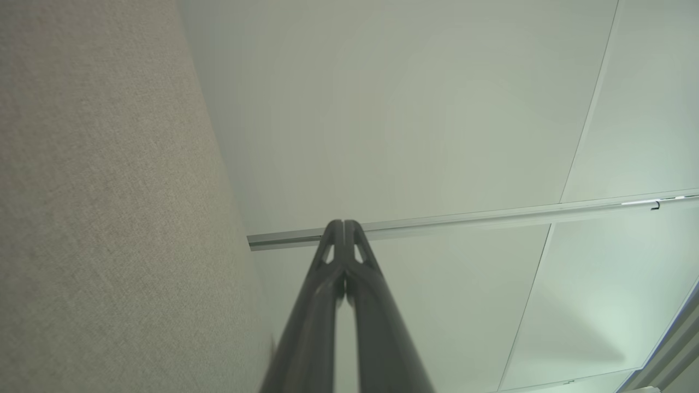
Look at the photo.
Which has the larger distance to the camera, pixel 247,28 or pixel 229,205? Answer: Pixel 247,28 is further.
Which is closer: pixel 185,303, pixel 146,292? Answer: That's pixel 146,292.
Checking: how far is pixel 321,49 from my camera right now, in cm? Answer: Maybe 51.2 centimetres.
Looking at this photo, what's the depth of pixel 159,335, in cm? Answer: 20.0 centimetres or so.
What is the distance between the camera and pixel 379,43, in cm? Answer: Its depth is about 50.3 centimetres.
